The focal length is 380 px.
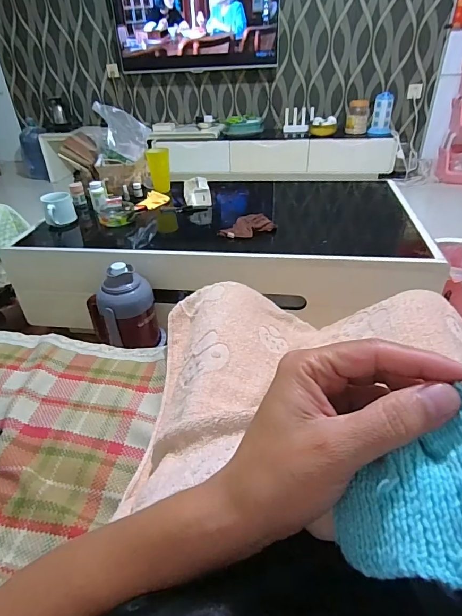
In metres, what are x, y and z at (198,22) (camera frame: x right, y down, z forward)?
(-0.204, -1.801, 2.363)

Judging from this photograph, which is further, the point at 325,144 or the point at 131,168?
the point at 325,144

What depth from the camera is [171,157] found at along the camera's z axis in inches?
105.99

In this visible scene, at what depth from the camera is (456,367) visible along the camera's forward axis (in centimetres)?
17.3

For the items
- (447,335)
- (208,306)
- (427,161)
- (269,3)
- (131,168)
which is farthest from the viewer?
(427,161)

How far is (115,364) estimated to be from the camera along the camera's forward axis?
0.680 metres

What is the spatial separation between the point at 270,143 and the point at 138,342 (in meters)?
2.032

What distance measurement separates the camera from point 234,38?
94.06 inches

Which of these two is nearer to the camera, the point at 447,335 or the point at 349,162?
the point at 447,335

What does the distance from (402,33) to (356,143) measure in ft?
2.057

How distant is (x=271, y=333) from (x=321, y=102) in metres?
2.453

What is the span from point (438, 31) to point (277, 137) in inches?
41.33

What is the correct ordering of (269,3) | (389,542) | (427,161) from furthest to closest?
(427,161) > (269,3) > (389,542)

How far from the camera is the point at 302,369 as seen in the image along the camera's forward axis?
19.3cm

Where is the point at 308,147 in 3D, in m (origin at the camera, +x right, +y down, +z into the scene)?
(0.520, -1.090, 2.569)

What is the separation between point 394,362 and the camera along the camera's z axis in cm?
18.2

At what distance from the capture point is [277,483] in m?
0.169

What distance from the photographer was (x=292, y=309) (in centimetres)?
112.1

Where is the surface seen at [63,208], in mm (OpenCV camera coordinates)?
(-556, -332, 1244)

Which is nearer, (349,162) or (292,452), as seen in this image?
(292,452)

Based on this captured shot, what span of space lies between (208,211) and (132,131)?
0.469m

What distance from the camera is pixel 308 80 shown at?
8.168 ft

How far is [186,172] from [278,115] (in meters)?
0.750
